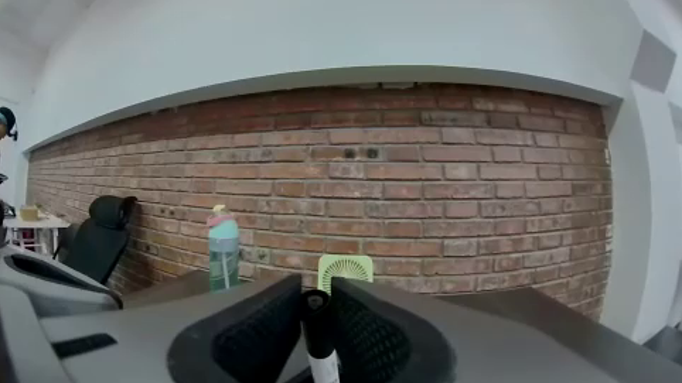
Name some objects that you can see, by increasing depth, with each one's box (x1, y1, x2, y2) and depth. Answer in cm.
green plastic basket: [317, 254, 374, 294], 49.8 cm
teal water bottle: [207, 205, 239, 291], 50.2 cm

